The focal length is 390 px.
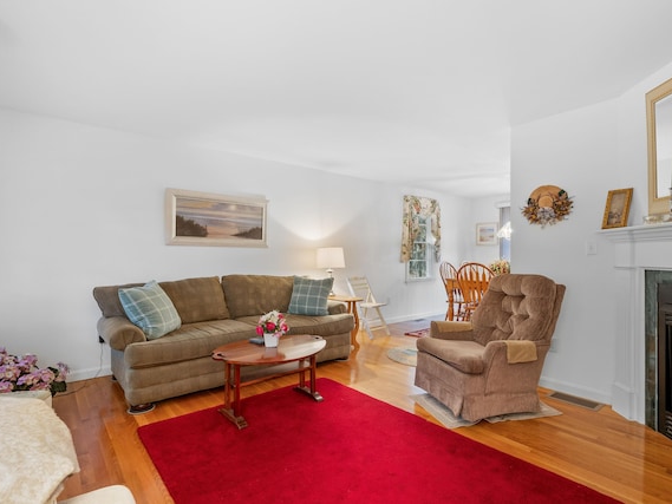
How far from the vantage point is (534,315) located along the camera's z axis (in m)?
2.71

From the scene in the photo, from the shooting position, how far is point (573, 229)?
3.12 m

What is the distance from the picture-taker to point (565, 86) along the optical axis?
8.82 ft

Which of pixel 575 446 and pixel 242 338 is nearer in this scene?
pixel 575 446

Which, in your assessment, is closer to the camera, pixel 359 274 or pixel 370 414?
pixel 370 414

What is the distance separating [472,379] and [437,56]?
1984 mm

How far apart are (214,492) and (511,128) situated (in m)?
3.54

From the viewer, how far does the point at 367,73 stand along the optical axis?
249 centimetres

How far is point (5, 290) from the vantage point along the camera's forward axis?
305 centimetres

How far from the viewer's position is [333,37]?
2.08m

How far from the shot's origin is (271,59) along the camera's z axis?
2.31 metres

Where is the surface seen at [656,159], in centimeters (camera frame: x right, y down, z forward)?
(208, -60, 255)

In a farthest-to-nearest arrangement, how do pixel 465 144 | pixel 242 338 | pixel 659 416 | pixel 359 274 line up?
pixel 359 274, pixel 465 144, pixel 242 338, pixel 659 416

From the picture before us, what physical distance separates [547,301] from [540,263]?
2.33 ft

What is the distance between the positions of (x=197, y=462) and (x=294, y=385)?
4.18 feet

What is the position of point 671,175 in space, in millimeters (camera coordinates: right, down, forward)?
(2075, -475, 2427)

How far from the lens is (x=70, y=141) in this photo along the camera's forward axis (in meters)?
3.32

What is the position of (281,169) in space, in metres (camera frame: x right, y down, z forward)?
(-0.67, -1.02, 4.77)

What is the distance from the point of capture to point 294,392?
312cm

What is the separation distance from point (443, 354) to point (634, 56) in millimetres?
2151

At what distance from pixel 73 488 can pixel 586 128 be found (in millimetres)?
4029

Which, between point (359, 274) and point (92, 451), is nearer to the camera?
point (92, 451)

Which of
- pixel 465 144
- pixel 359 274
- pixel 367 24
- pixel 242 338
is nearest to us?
pixel 367 24
